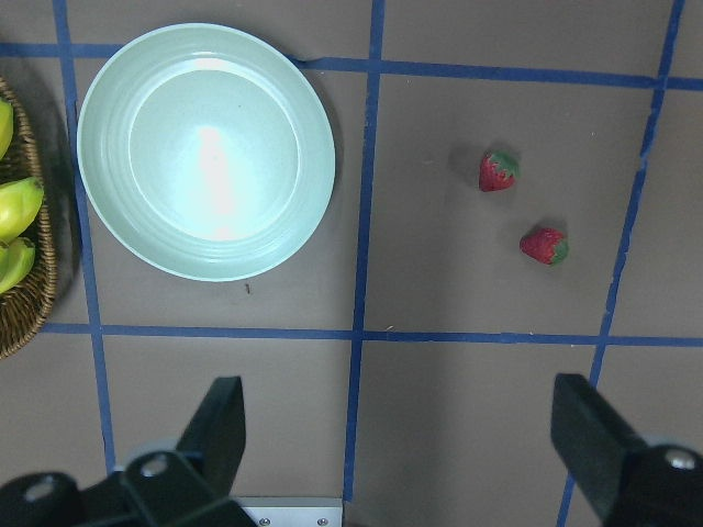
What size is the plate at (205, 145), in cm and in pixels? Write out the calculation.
True size ≈ 19.6 cm
Edge pixels: (205, 24), (205, 280)
Apparent size = 280 − 24 = 256 px
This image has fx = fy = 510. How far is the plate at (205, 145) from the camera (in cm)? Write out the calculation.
Distance from the camera = focal length × true size ÷ apparent size = 510 × 19.6 ÷ 256 = 39.0 cm
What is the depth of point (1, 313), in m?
0.432
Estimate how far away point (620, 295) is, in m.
0.481
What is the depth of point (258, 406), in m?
0.498
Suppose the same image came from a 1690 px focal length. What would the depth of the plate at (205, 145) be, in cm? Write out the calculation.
Distance from the camera = focal length × true size ÷ apparent size = 1690 × 19.6 ÷ 256 = 129.4 cm
